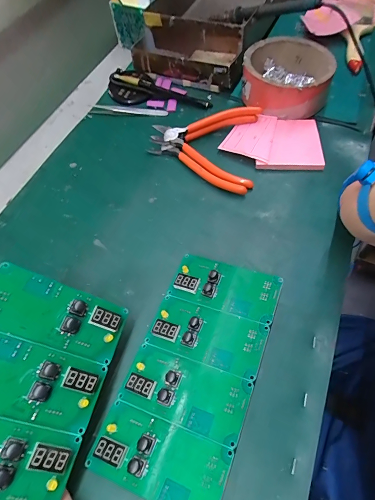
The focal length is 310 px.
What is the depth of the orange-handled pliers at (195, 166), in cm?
40.0
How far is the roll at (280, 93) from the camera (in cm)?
44.9
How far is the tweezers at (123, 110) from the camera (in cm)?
45.6
